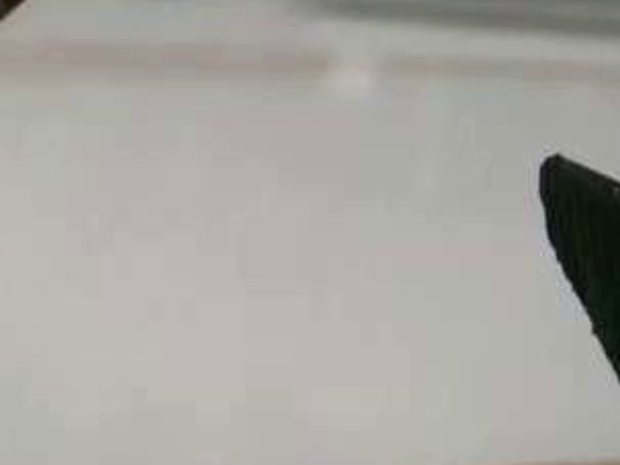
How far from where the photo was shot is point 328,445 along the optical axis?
327mm

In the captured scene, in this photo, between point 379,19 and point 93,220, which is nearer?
point 93,220

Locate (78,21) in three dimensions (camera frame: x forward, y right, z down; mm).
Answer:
(672, -247, -169)

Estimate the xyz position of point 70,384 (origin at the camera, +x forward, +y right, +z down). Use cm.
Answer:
(34.4, -12.8, 6.1)

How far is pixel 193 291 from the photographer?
39.5cm

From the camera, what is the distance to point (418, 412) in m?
0.343

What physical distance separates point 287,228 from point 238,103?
0.143 metres

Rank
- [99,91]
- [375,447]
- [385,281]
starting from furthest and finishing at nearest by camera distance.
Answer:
[99,91] > [385,281] > [375,447]

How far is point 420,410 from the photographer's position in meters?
0.343

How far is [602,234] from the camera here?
11.4cm

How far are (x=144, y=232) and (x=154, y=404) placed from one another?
0.392 ft

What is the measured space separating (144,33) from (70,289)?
0.310 meters

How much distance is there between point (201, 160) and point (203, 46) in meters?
0.165

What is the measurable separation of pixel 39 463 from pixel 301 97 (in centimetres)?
32.2

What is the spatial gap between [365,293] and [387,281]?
0.016 metres

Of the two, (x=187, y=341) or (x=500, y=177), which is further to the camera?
(x=500, y=177)

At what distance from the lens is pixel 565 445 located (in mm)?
334

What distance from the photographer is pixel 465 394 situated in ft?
1.152

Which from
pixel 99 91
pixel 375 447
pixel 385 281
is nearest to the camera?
pixel 375 447

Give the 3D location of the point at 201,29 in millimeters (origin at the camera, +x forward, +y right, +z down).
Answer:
(655, -110, -154)

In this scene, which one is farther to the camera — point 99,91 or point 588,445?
point 99,91

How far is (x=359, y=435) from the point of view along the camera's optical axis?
0.333 meters

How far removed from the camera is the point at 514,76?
0.577 meters
